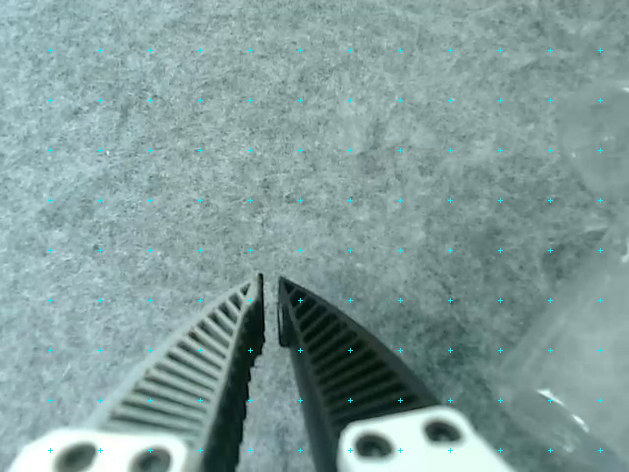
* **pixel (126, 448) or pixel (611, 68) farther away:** pixel (611, 68)
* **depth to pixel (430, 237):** 6.2 in
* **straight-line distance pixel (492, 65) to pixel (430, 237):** 3.0 in
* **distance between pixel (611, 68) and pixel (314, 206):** 5.1 in
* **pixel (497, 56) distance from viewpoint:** 6.9 in
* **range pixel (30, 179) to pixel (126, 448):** 5.4 in
